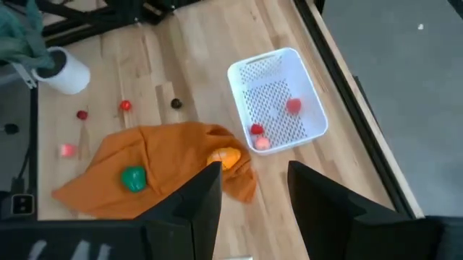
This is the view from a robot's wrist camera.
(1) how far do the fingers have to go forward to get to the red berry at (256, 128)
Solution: 38 centimeters in the pointing direction.
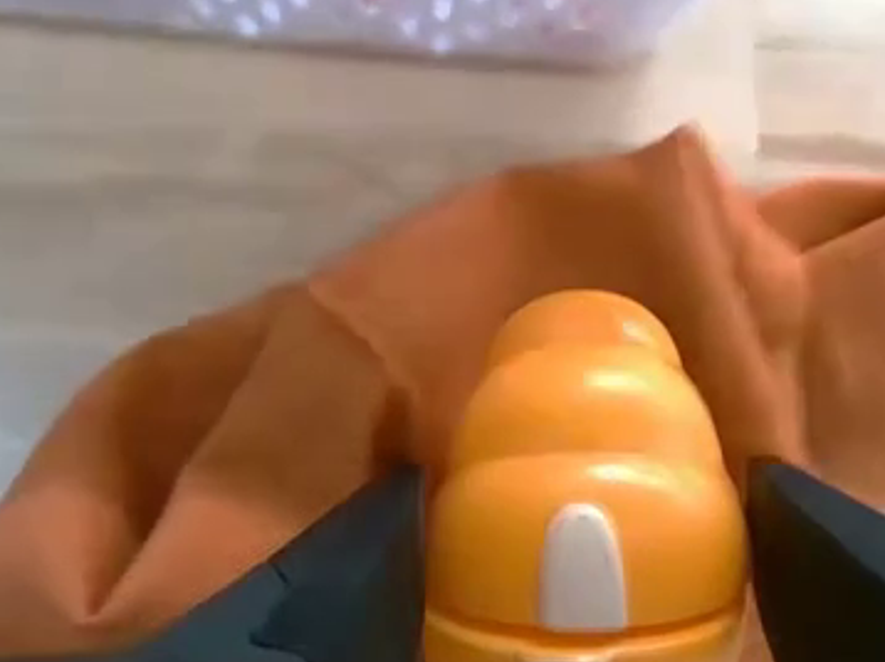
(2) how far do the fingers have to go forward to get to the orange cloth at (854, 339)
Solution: 4 centimeters in the pointing direction.
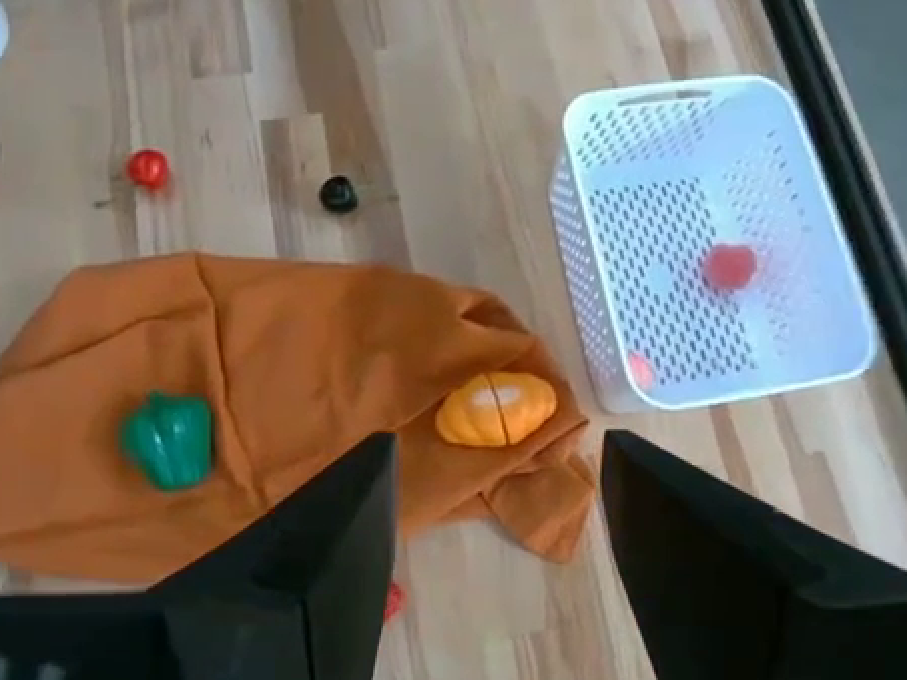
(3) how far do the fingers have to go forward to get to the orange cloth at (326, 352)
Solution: 29 centimeters in the pointing direction.
